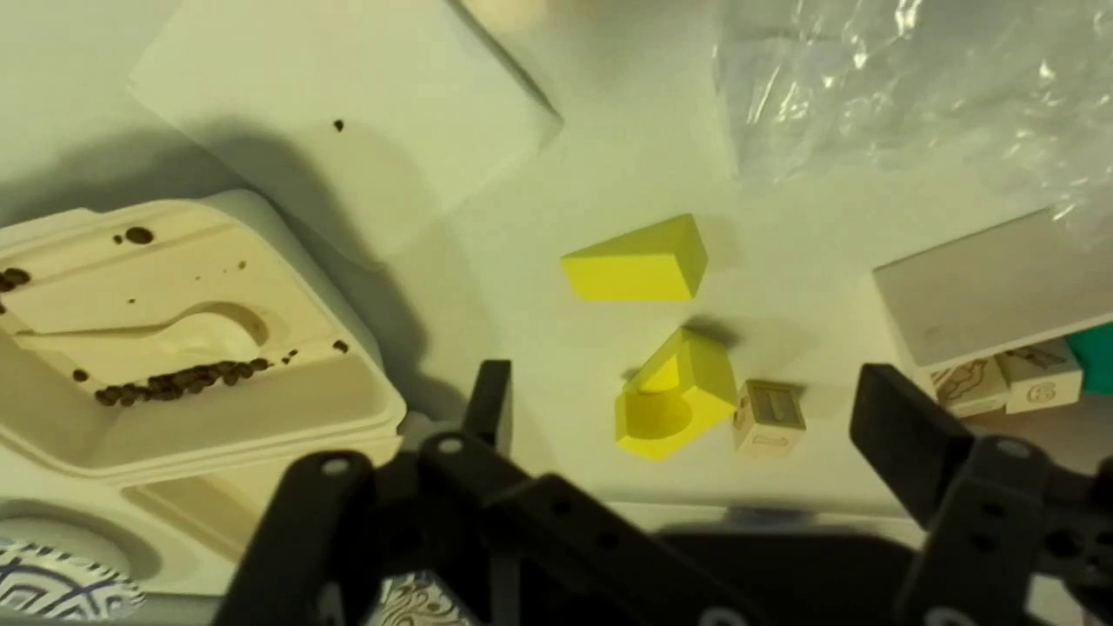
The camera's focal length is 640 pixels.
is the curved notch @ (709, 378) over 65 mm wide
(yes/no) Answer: no
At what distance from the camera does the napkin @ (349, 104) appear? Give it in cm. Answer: 25.0 cm
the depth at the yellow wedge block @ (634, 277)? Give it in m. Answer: 0.290 m
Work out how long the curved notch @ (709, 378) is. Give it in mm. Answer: 74 mm
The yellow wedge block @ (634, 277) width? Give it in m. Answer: 0.033 m
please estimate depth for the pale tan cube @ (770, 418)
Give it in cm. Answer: 34.5 cm
